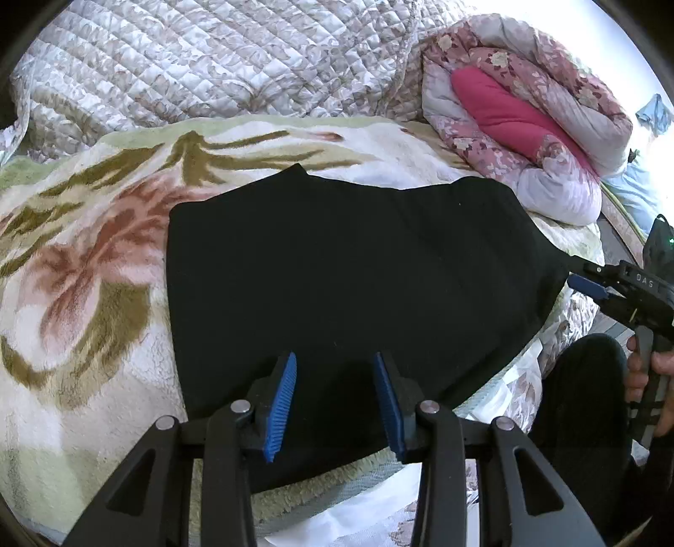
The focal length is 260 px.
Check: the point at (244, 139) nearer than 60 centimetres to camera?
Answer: Yes.
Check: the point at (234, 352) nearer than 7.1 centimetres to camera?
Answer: No.
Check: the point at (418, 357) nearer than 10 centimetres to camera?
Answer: No.
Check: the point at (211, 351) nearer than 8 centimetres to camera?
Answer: No.
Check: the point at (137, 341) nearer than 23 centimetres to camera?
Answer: Yes.
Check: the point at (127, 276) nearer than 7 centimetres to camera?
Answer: No.
